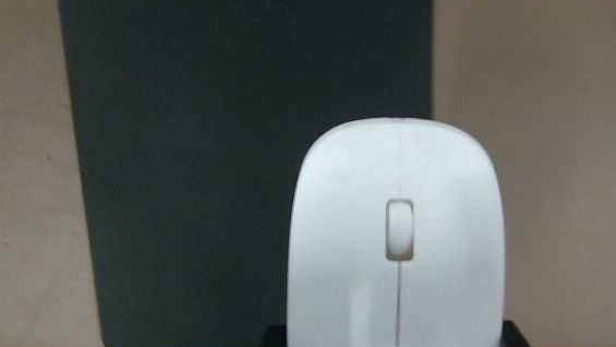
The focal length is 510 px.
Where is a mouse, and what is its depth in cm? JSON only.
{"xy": [396, 304], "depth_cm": 13.7}
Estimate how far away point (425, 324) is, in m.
0.138
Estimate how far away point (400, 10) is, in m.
0.221
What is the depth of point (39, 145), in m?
0.227
